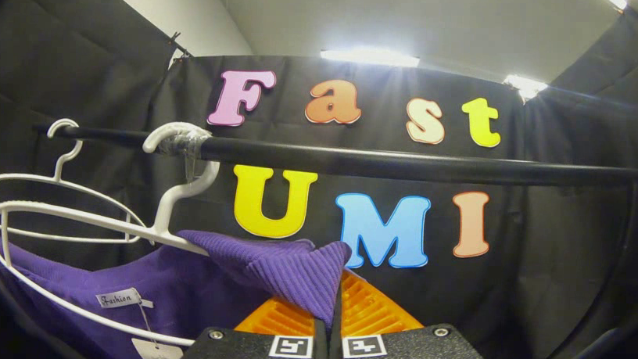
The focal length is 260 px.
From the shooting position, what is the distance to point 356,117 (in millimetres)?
998

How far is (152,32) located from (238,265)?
149.9 cm

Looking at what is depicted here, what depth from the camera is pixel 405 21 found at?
1978 mm

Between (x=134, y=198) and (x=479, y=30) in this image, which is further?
(x=479, y=30)

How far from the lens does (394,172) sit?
0.149 meters

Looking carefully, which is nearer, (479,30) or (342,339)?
(342,339)

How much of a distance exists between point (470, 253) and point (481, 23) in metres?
2.452

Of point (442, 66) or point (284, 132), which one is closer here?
point (284, 132)

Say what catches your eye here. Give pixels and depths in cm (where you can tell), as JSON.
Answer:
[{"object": "black rail", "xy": [374, 162], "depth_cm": 15.0}, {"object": "white hanger", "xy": [84, 218]}, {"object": "small white neck label", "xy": [119, 298]}]

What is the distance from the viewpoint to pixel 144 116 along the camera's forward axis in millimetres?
1054

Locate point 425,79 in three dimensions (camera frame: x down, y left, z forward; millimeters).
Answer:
(-529, -509, 1027)

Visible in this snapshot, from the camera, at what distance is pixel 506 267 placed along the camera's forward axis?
0.785 metres

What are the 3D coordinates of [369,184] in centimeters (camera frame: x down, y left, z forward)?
(2.2, -18.7, 91.9)

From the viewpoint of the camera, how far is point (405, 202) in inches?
34.94

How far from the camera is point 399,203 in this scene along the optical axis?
0.888 metres

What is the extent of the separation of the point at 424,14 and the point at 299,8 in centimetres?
129.9

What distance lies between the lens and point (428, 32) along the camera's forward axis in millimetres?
2059
